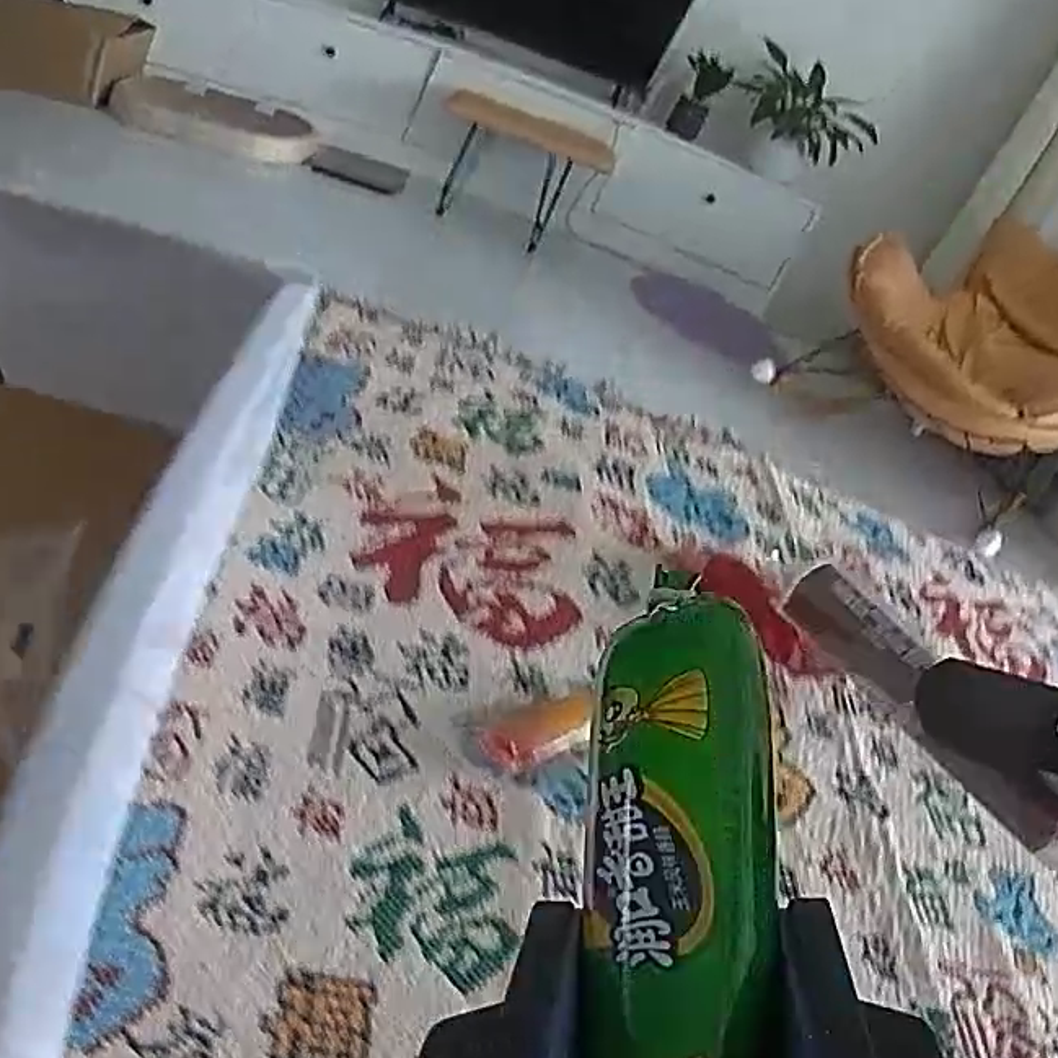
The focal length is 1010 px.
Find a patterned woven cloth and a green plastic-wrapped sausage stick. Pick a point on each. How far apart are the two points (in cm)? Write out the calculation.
Patterned woven cloth: at (403, 957), depth ≈ 32.4 cm
Green plastic-wrapped sausage stick: at (675, 941), depth ≈ 10.7 cm
Offset in the image plane ≈ 11.4 cm
Depth offset = 32.4 − 10.7 = 21.7 cm
Distance = √(offset in the image plane² + depth offset²) = √(11.4² + 21.7²) = 24.5 cm
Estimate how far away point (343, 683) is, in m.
0.40
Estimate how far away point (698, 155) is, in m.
2.61
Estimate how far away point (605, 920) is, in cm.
11.1
